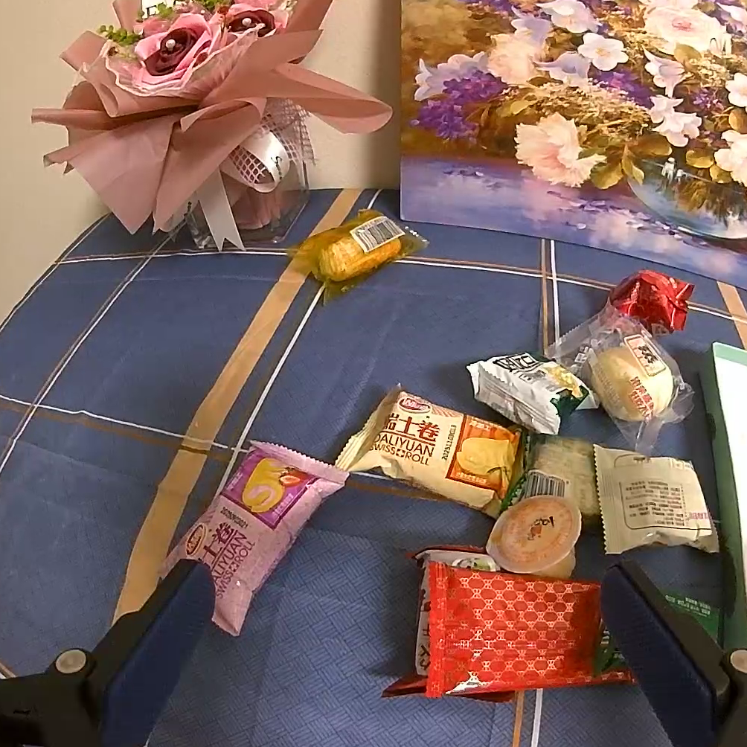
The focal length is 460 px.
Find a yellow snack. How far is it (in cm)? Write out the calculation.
Pixel: (462, 457)
Endpoints: (364, 426), (514, 469)
Size in pixels = √((514 − 364)² + (469 − 426)²) = 156 px
Actual size ≈ 8.7 cm
Depth = focal length × actual size / size in pixels = 460 × 8.7 / 156 = 25.7 cm
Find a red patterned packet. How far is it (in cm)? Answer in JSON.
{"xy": [503, 632], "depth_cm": 18.5}
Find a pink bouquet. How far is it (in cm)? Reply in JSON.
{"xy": [189, 101], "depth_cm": 25.6}
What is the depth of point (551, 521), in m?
0.21
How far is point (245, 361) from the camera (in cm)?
33.1
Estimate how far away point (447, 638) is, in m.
0.18
